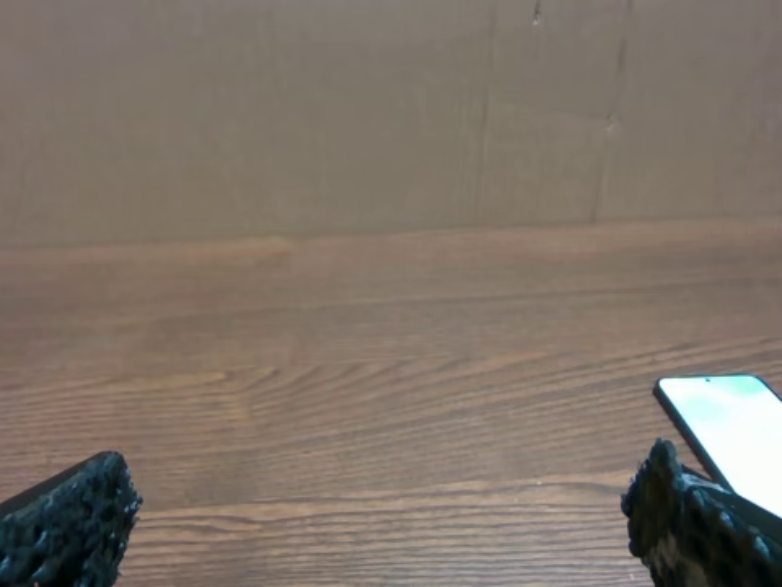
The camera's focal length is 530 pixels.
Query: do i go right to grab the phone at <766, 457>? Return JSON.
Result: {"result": true}
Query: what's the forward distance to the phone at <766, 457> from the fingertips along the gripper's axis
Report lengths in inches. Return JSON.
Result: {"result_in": 6.5}
